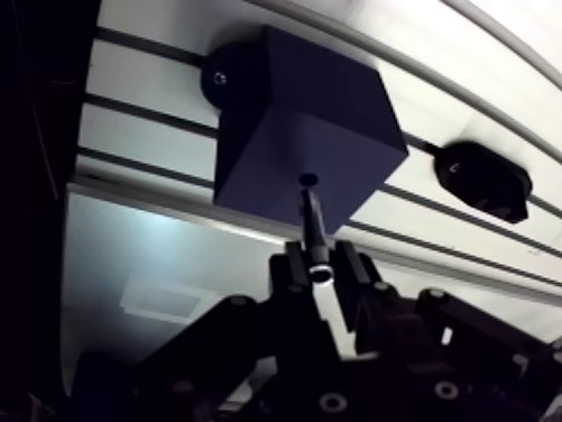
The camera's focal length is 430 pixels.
Point column 523, row 145 or point column 295, row 52, which one's closer? Reply in plain English.
Answer:
Between point column 295, row 52 and point column 523, row 145, the one closer to the camera is point column 295, row 52.
Say the depth of point column 102, row 283. Use mm. Reply in plain English.
Answer:
Looking through the camera, point column 102, row 283 is about 408 mm away.
Checking: how far is point column 176, row 189 from my camera right now (mm)? Reply in plain English.
Answer:
Point column 176, row 189 has a depth from the camera of 321 mm.
Estimate the distance between the camera and point column 167, row 327. Use mm. Reply in plain English.
Answer:
The scene depth at point column 167, row 327 is 496 mm.
Is it the case that point column 287, row 73 is closer to the camera than point column 512, row 304? (yes/no)
Answer:
Yes
What distance is there between point column 176, row 189 and point column 287, row 73 (mm)? Reply in plain English.
Answer:
The direct distance between point column 176, row 189 and point column 287, row 73 works out to 158 mm.
